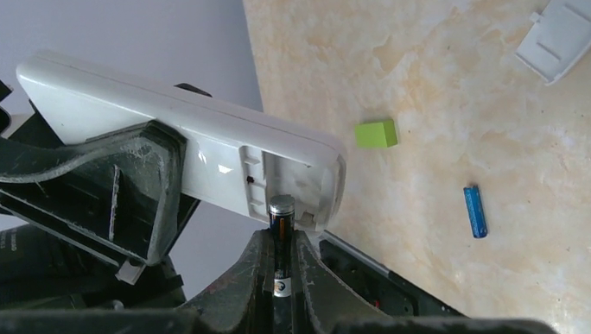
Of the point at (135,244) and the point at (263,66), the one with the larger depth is the point at (263,66).
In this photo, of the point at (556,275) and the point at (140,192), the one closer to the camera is the point at (140,192).
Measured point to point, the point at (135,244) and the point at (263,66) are 46.6 cm apart.
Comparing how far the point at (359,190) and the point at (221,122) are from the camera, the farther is the point at (359,190).
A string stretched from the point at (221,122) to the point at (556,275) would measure 26.4 cm.
